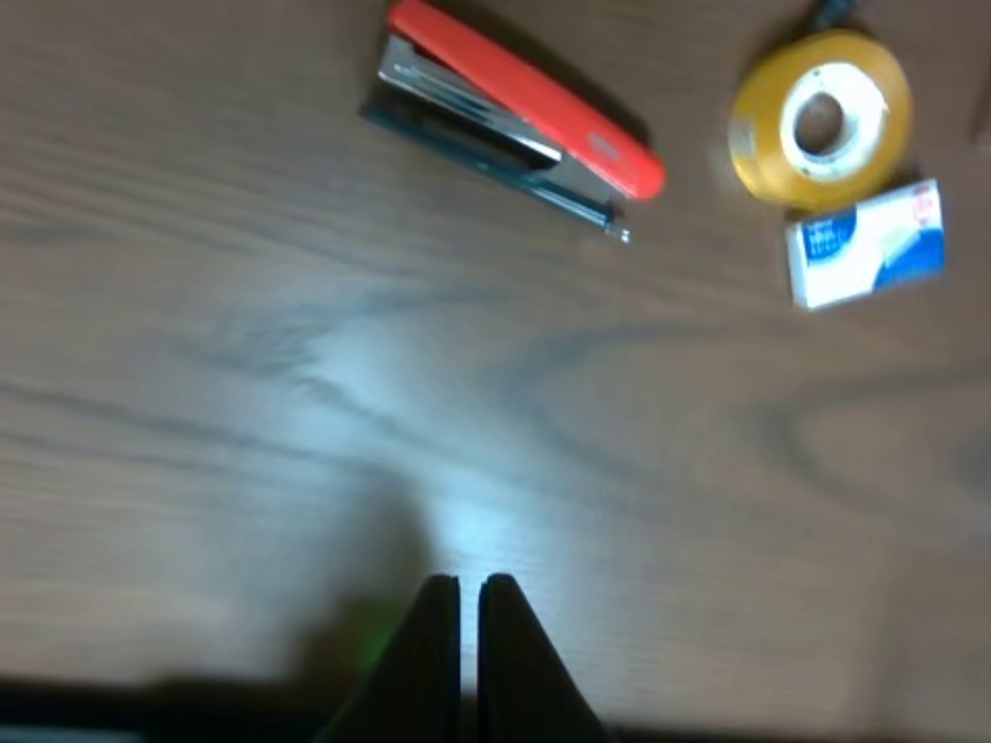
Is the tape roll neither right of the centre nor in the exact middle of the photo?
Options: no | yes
no
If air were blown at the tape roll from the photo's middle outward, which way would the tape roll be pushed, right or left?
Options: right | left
right
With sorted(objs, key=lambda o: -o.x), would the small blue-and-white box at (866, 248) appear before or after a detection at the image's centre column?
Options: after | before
before
